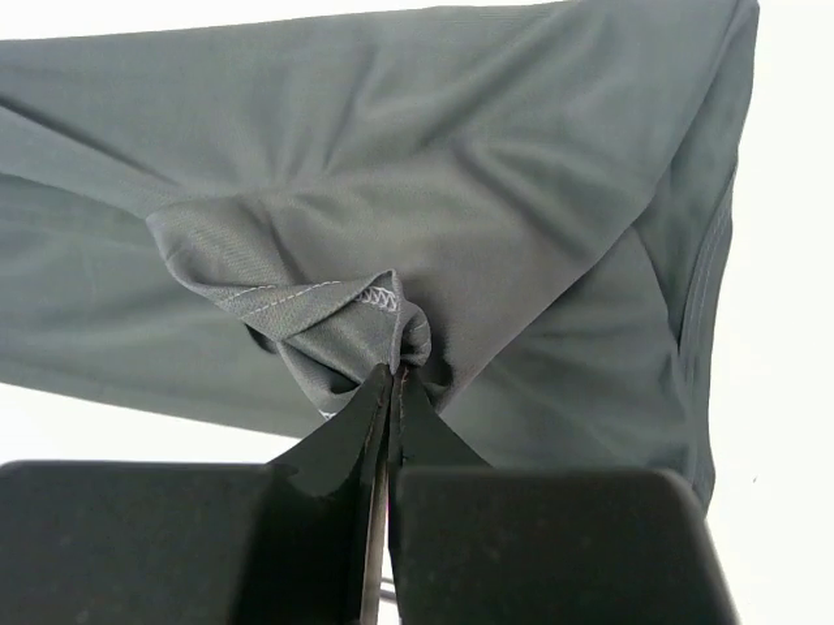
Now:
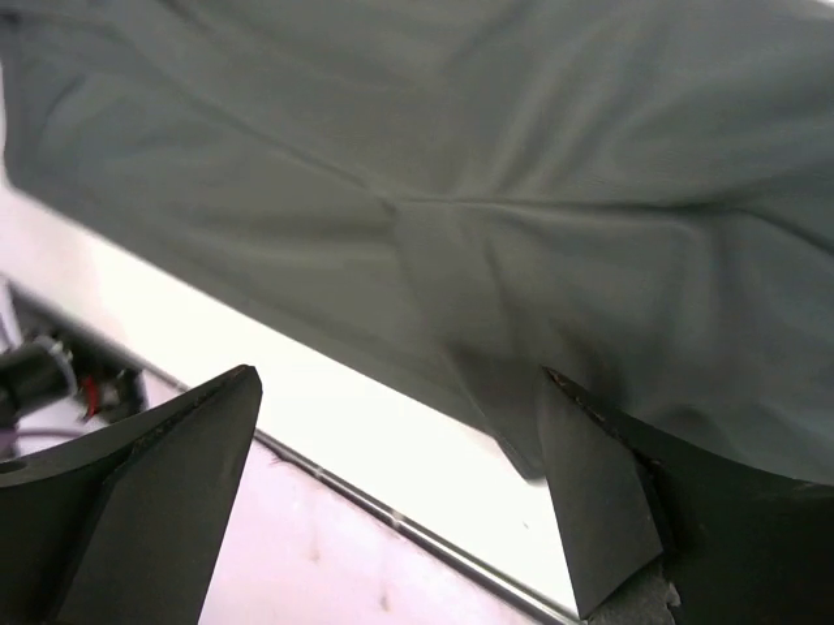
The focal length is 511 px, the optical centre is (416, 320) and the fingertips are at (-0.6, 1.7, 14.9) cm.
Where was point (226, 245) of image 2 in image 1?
[70, 341]
